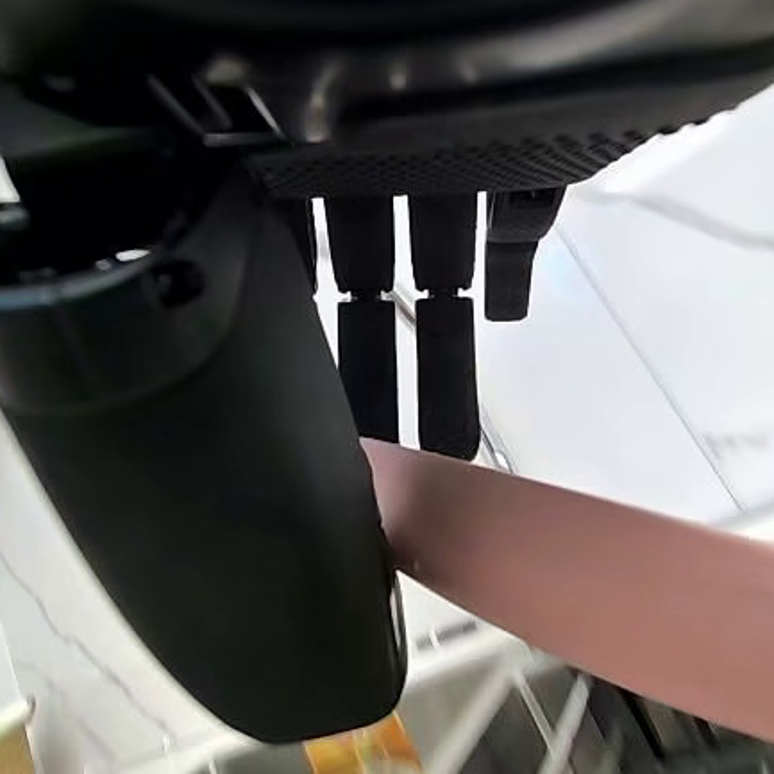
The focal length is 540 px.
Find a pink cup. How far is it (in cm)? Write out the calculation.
Position in the image: (639, 603)
Opposite edges: (645, 696), (692, 525)
Span in the image = sqrt((692 - 645)^2 + (696 - 525)^2) = 177 px
Real span: about 2.3 cm
Depth = focal length * real span / span in the image = 540 * 2.3 / 177 = 7.0 cm
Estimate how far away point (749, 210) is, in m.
0.404
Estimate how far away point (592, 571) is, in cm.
7.8
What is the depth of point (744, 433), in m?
0.401
